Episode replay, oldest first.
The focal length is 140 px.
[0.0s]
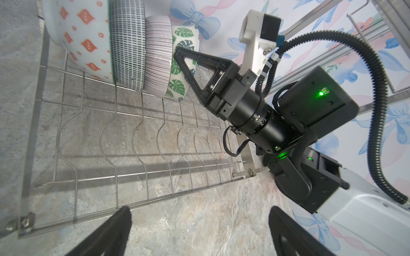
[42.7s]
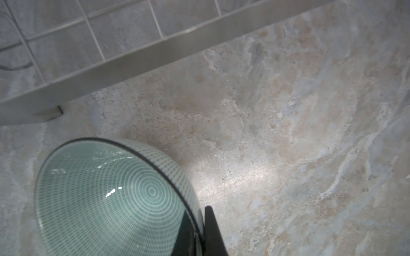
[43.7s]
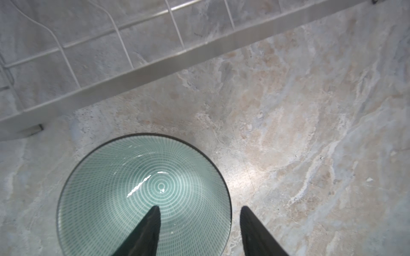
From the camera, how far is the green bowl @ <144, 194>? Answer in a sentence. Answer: The distance from the camera to the green bowl @ <144, 194> is 0.142 m.
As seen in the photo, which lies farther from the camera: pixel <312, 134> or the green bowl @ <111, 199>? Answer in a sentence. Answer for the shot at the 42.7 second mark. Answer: Ranking pixel <312, 134> and the green bowl @ <111, 199> by depth, the farther comes out as pixel <312, 134>.
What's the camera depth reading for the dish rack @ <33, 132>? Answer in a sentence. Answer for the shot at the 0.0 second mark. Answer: The dish rack @ <33, 132> is at a depth of 0.172 m.
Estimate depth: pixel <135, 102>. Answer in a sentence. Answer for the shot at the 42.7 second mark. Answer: The z-distance from the camera to pixel <135, 102> is 0.133 m.
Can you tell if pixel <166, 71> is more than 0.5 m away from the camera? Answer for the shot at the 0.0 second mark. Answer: no
